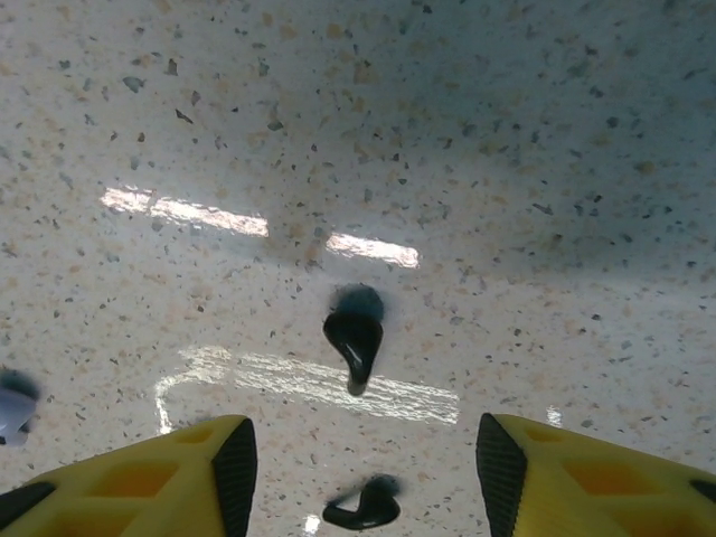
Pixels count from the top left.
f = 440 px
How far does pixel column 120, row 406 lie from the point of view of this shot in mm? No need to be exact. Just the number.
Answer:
153
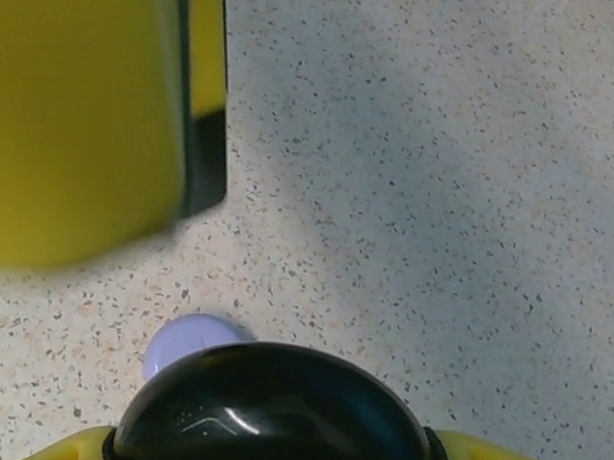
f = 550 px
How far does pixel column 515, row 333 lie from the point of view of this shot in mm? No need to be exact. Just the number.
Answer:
315
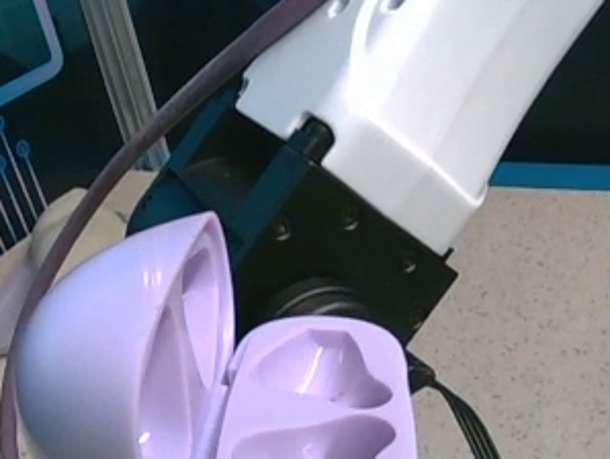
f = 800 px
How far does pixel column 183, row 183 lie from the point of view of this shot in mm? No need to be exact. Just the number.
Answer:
217
